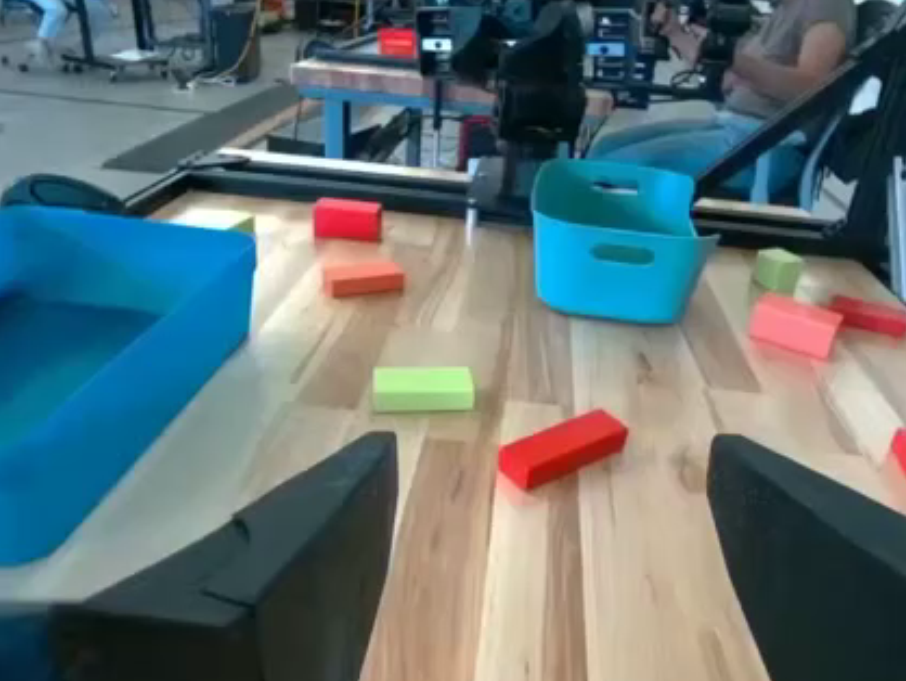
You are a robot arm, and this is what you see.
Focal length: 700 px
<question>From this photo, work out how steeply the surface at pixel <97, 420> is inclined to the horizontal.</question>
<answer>82°</answer>
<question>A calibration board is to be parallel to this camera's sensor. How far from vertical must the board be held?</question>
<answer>28°</answer>
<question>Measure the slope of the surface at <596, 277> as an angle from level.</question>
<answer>82°</answer>
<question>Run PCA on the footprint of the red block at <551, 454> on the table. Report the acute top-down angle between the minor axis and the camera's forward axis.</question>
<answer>33°</answer>
